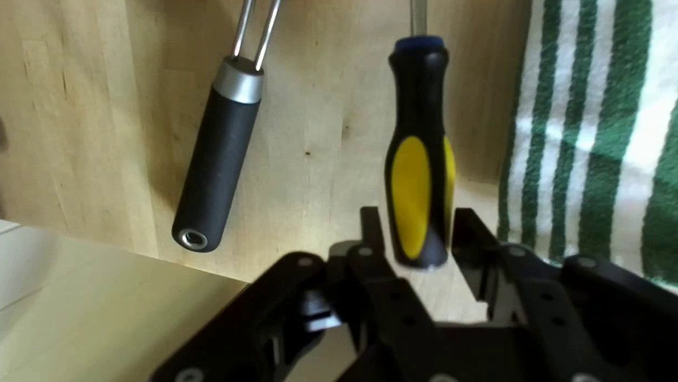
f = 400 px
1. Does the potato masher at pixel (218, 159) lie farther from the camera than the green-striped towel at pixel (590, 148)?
Yes
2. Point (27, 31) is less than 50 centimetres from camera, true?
Yes
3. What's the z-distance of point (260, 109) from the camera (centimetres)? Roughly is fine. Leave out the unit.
23
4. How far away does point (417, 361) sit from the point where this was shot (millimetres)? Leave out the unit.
74
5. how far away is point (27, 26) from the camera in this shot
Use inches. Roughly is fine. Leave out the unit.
11
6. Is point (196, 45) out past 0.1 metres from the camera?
Yes
